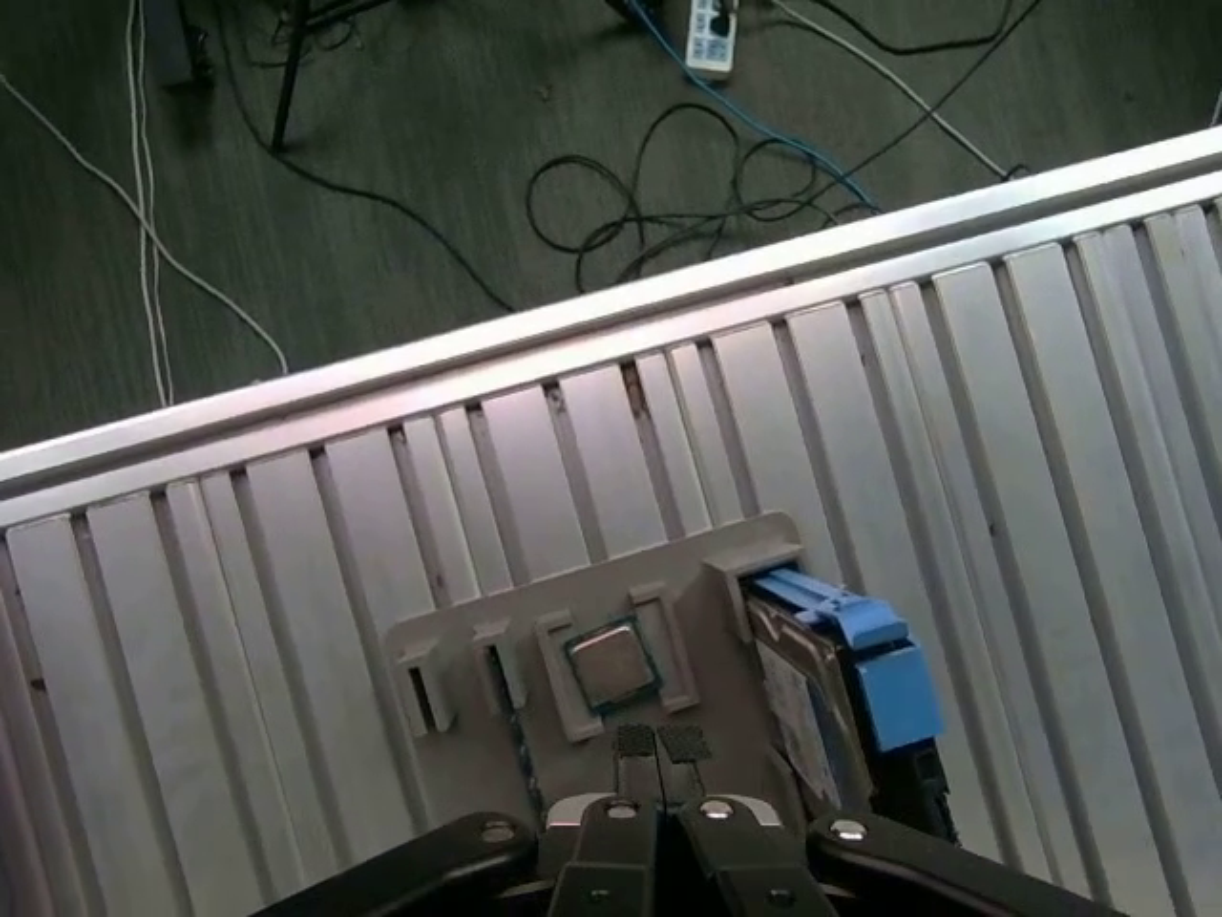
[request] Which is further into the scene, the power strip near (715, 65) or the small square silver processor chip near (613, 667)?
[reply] power strip
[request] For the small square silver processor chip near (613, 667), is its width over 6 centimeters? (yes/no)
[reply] no
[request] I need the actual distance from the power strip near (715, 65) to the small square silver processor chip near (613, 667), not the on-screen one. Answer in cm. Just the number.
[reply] 117
